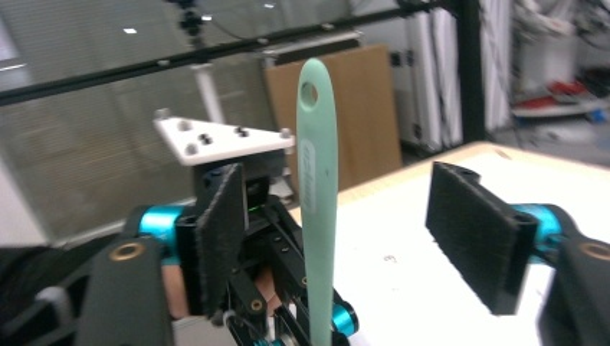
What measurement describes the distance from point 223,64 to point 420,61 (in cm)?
138.7

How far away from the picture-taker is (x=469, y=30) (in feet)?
4.13

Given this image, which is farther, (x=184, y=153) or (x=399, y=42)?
(x=399, y=42)

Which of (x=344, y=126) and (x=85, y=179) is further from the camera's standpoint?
(x=85, y=179)

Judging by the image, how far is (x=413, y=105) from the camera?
222.0cm

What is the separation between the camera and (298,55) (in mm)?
1975

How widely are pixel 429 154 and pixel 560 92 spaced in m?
1.28

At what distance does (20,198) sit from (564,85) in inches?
158.91

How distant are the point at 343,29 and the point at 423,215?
0.90 meters

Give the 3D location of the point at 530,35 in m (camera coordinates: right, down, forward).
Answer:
(1.798, -1.094, 2.477)

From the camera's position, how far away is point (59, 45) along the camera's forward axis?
6.798 feet

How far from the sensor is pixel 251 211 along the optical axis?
0.675ft

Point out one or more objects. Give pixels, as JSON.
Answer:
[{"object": "handle", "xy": [317, 180]}]

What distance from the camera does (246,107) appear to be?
243.2 centimetres

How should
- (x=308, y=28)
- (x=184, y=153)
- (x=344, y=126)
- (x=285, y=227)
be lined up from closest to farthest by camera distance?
(x=184, y=153) → (x=285, y=227) → (x=308, y=28) → (x=344, y=126)

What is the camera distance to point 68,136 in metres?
2.07

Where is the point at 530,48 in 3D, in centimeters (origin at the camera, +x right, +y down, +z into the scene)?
(187.8, -103.4, 258.8)

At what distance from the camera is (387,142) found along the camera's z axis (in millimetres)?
2057
